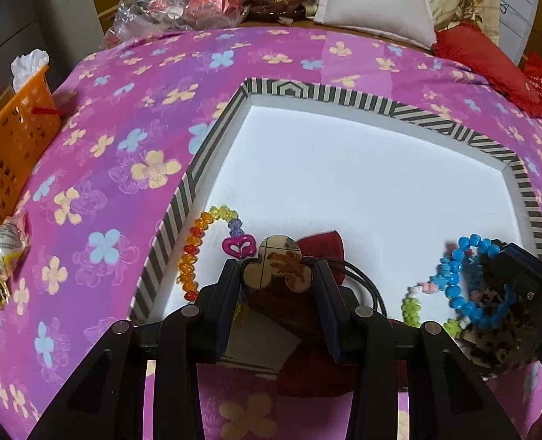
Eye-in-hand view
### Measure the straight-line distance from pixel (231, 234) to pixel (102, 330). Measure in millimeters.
Roughly 128 mm in a straight line.

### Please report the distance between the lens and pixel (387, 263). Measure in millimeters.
Somewhere near 148 mm.

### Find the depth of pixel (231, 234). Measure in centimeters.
15.9 cm, roughly.

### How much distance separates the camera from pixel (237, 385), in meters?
It's about 0.117 m away.

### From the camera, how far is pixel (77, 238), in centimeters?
Approximately 16.6 cm.

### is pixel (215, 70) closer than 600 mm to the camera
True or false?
True

